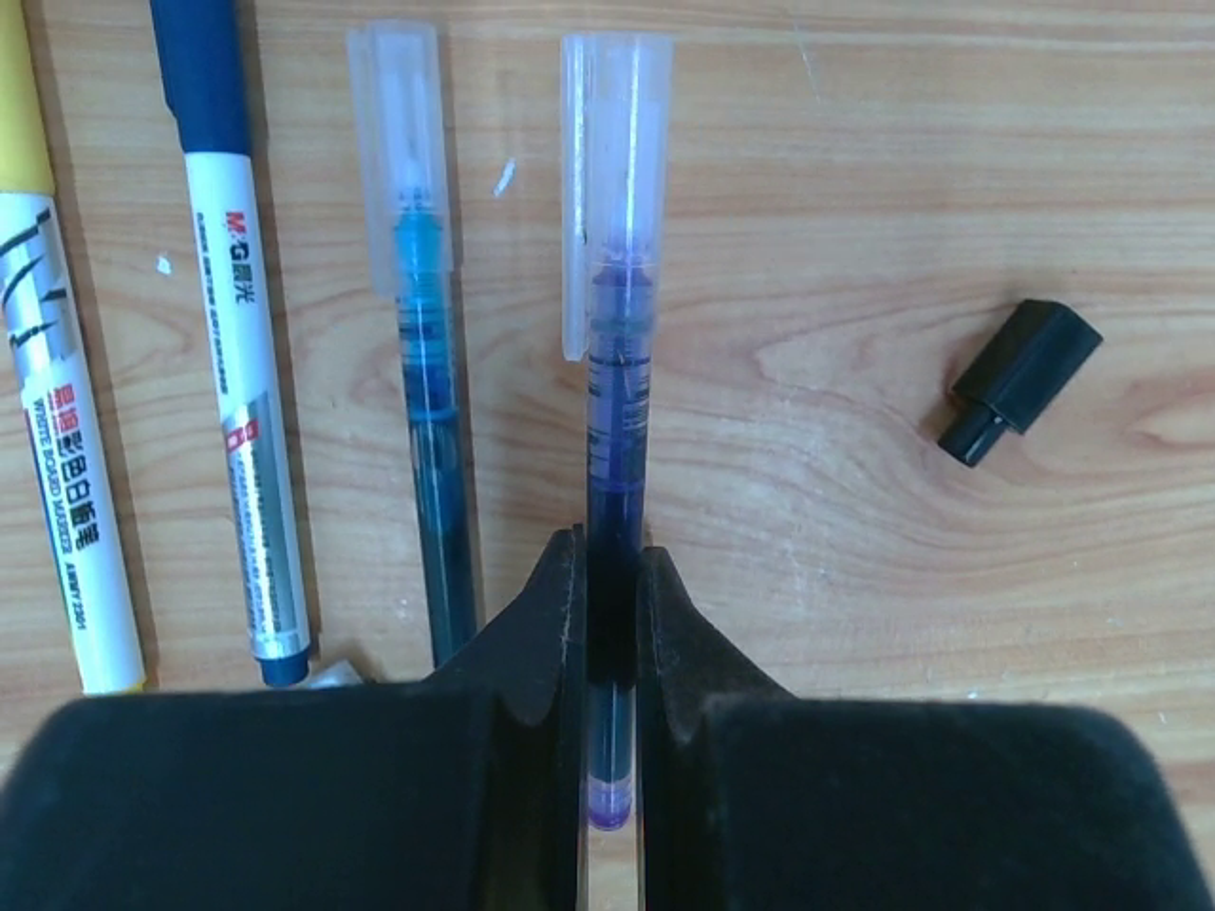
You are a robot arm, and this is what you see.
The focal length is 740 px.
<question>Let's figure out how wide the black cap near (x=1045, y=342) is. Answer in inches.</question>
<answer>0.6 in</answer>
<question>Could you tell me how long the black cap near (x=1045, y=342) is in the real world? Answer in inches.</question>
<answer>1.3 in</answer>
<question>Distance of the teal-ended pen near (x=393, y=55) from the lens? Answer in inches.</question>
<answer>4.8 in</answer>
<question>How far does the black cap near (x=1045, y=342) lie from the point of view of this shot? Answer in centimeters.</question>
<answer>13.7 cm</answer>
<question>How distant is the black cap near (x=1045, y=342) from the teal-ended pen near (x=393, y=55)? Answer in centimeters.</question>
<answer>12.6 cm</answer>
